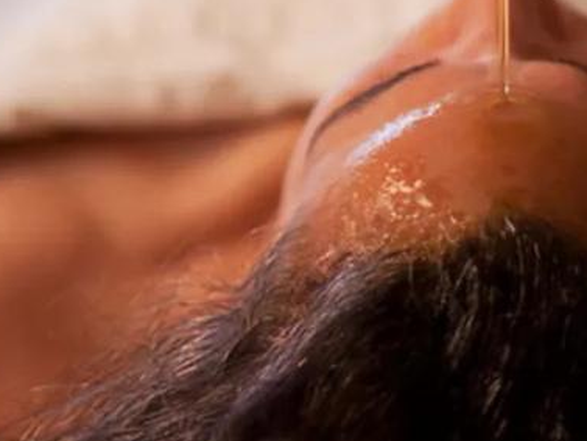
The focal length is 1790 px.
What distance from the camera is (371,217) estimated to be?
2.12ft

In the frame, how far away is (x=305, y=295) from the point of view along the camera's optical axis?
0.64 m

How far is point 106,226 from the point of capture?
104cm

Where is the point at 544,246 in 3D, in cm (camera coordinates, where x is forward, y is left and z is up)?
(59, -8, -1)

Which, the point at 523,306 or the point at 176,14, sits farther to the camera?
the point at 176,14

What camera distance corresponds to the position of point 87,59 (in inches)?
43.7

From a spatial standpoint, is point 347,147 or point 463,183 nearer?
point 463,183

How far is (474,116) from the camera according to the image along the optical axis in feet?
2.20

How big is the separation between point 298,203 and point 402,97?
0.22 ft

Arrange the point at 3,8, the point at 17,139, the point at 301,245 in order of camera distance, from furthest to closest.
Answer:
1. the point at 3,8
2. the point at 17,139
3. the point at 301,245

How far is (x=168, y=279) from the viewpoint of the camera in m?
0.94

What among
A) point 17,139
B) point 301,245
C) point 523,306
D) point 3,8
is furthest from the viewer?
point 3,8

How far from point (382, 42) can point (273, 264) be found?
1.46ft

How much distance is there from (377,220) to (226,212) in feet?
1.30

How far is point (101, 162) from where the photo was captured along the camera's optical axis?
3.54 feet

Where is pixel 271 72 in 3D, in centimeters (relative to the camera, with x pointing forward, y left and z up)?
(110, 1, 9)

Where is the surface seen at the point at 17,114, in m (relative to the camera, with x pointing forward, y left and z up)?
(1.06, 0.16, 0.06)

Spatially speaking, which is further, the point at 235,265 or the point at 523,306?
the point at 235,265

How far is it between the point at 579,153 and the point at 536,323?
109 mm

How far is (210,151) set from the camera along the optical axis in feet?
3.57

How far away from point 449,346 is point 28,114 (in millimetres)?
550

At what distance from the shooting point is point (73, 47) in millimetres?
1126

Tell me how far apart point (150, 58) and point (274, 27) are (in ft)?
0.30
